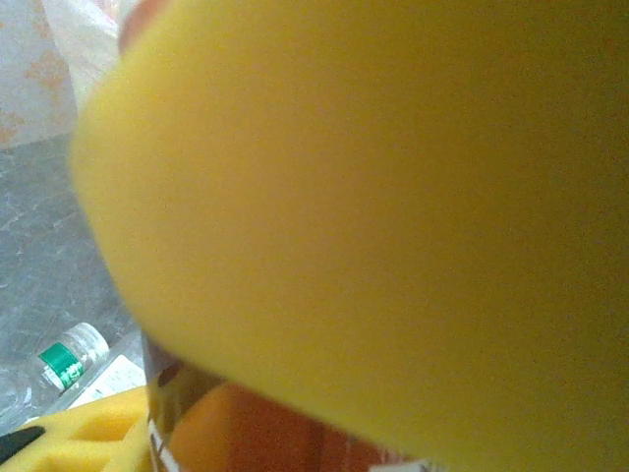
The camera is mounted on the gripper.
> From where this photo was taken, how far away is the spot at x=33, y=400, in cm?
30.5 centimeters
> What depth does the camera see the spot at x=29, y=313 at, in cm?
39.0 centimeters
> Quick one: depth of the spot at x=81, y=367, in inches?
13.3 inches
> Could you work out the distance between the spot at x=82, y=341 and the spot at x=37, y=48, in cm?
37.4 centimeters
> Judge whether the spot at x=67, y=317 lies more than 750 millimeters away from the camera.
No
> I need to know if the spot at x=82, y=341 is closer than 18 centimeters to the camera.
No
